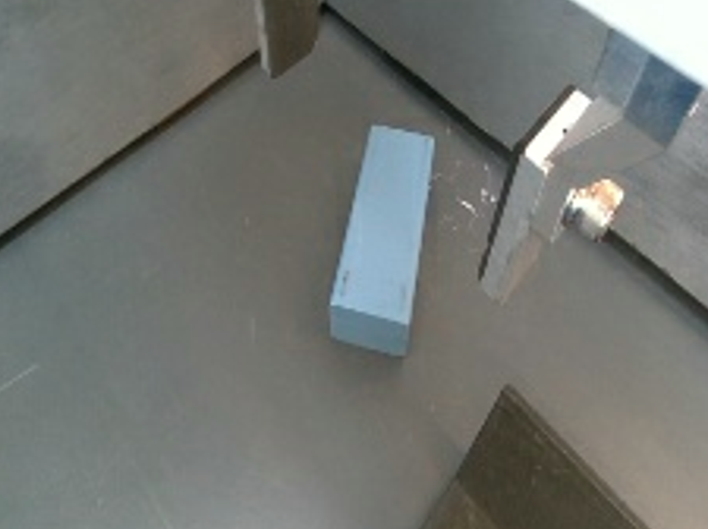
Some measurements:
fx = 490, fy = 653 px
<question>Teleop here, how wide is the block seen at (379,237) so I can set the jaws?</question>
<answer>approximately 3.9 centimeters</answer>
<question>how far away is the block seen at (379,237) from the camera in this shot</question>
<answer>approximately 26.1 centimeters</answer>
